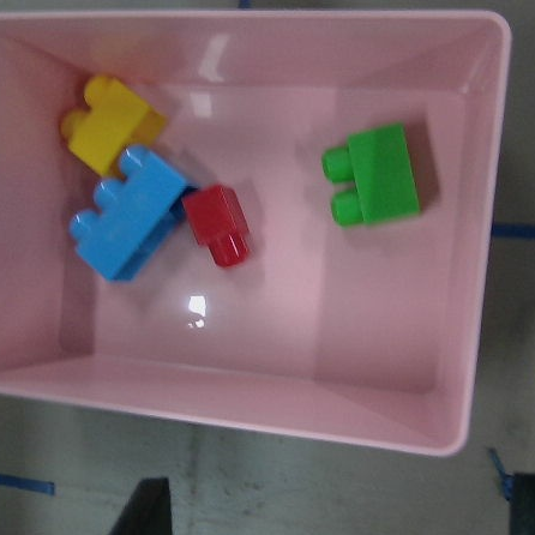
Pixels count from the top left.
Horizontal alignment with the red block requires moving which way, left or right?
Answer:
From what I can see, left.
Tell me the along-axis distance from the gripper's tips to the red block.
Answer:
The red block is 9.6 inches ahead.
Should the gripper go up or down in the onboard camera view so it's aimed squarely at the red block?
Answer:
Looks like up.
